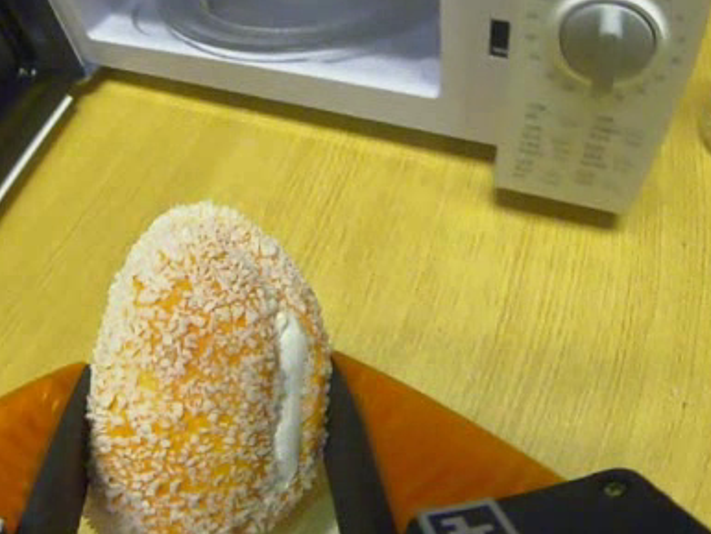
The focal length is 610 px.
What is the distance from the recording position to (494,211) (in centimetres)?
31.2

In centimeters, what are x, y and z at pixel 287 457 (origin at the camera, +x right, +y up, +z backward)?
(-1.2, -4.9, -12.6)

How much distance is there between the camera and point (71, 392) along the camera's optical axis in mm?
128

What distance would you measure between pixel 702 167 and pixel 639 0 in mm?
175

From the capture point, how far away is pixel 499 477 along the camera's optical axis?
103mm

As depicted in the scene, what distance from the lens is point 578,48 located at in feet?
0.668

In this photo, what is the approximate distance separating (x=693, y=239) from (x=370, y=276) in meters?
0.180

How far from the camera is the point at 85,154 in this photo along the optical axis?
1.170 ft

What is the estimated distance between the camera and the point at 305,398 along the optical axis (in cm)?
13.3

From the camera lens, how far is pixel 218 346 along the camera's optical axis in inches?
4.83

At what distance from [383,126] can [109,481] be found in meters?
0.284

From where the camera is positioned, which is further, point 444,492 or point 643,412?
point 643,412

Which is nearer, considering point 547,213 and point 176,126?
point 547,213

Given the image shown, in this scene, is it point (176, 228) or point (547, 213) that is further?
point (547, 213)

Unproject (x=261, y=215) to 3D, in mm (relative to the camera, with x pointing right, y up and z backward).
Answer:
(-51, 32, -320)

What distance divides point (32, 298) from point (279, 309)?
0.756 feet

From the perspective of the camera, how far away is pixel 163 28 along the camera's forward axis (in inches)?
13.90

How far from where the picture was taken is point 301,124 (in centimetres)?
35.4

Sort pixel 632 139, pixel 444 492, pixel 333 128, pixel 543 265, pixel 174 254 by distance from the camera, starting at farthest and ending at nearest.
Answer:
pixel 333 128, pixel 543 265, pixel 632 139, pixel 174 254, pixel 444 492

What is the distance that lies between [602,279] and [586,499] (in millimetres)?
220

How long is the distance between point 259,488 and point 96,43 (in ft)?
1.187

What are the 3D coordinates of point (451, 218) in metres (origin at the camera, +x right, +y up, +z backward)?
(0.051, 0.027, -0.313)

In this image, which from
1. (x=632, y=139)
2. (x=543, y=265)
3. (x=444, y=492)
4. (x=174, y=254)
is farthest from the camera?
(x=543, y=265)
